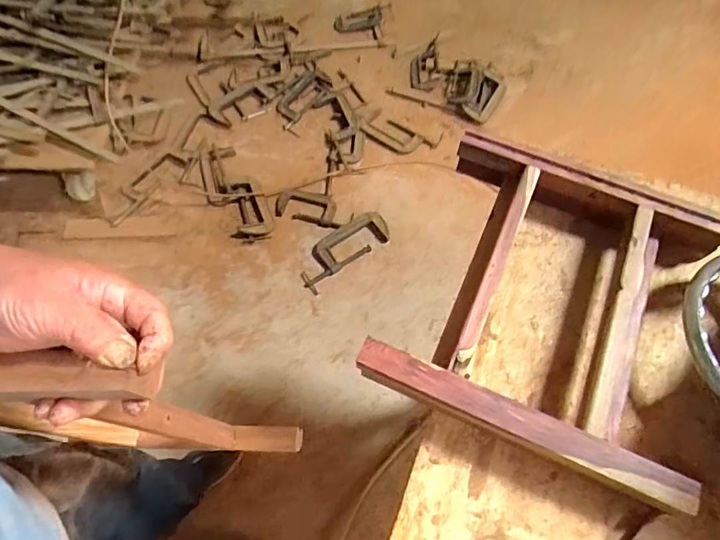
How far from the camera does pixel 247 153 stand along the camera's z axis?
1.58m

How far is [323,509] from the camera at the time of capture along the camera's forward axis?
42.94 inches

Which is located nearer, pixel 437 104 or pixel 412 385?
pixel 412 385

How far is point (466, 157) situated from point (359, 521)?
2.900ft

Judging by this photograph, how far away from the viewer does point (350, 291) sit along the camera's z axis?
4.386 feet

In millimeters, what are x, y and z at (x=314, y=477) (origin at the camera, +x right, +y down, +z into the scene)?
(-112, 509, 1132)

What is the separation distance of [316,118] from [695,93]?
128.2 cm

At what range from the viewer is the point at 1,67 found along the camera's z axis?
1.40 m

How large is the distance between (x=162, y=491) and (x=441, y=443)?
0.83 m

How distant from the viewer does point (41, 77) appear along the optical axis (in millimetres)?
1392

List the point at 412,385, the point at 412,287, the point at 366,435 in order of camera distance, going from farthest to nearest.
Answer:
the point at 412,287
the point at 366,435
the point at 412,385

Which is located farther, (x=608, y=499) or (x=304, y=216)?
(x=304, y=216)

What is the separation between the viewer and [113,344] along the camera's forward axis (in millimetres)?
278

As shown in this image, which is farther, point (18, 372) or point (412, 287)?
point (412, 287)

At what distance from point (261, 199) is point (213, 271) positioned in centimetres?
27.1

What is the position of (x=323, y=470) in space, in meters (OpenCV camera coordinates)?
(-0.090, 0.495, 1.142)

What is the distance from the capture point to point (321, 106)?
63.02 inches

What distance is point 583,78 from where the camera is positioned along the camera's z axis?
5.258 feet

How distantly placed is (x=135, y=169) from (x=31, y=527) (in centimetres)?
138.2

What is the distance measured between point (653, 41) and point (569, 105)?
1.186ft

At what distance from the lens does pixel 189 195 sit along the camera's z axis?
4.896 ft

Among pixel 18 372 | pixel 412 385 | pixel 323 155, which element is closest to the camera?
pixel 18 372

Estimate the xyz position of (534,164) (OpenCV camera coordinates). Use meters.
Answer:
(0.208, -0.126, 0.550)
